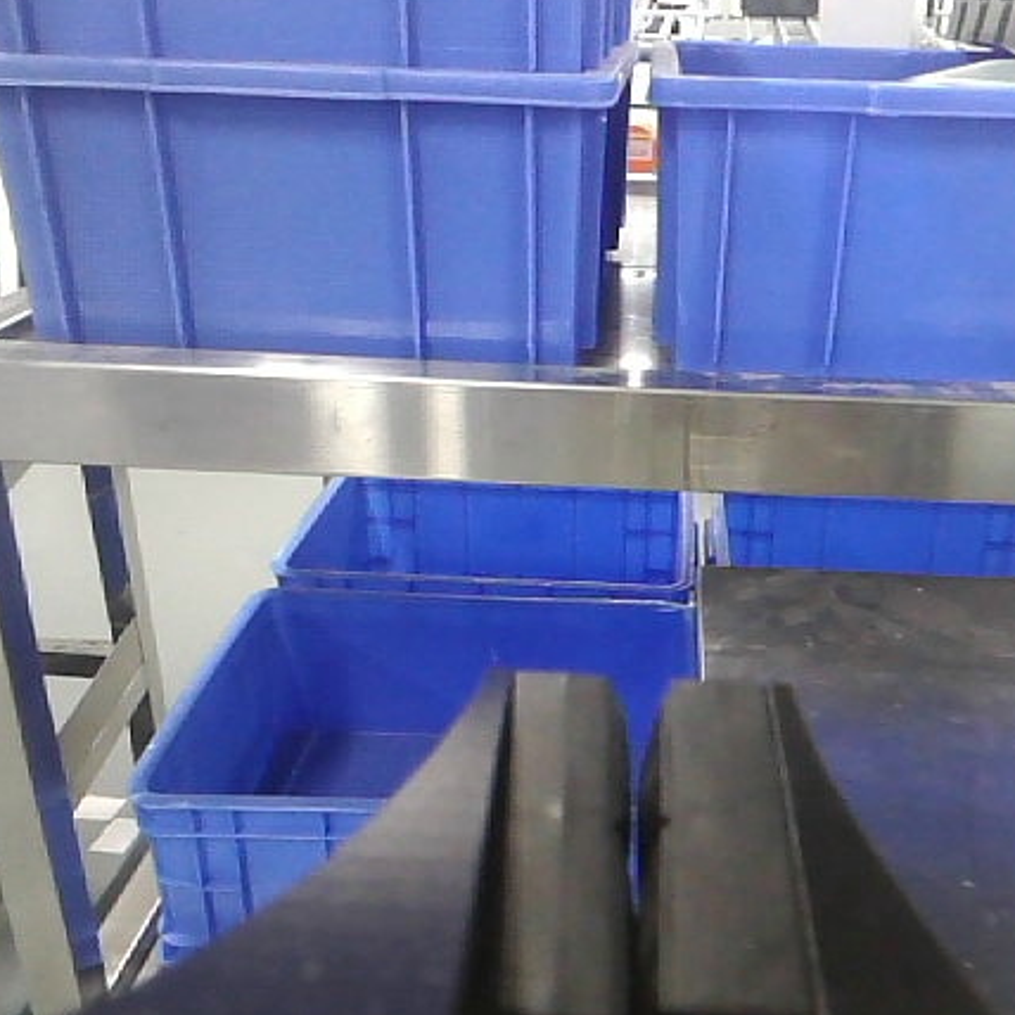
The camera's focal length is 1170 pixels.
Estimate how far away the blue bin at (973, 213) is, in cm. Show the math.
True size ≈ 16.1 cm
Opposite edges: (967, 378), (978, 87)
Apparent size = √((978 − 967)² + (378 − 87)²) = 291 px
Distance = focal length × true size ÷ apparent size = 1170 × 16.1 ÷ 291 = 64.7 cm
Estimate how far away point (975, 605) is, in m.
0.632
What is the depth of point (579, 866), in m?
0.092
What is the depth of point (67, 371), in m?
0.633
